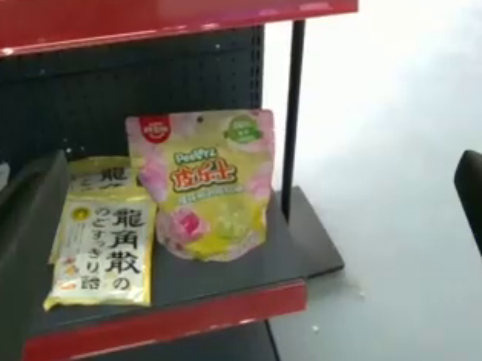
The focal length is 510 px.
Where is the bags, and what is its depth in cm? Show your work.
Pixel: (198, 186)
Edge pixels: (143, 185), (272, 185)
Size in the image = 272 - 143 = 129 px
Real size: about 16.1 cm
Distance = focal length * real size / size in the image = 510 * 16.1 / 129 = 63.7 cm
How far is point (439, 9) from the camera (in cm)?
219.4
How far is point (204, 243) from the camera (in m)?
0.68
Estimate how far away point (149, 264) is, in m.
0.68
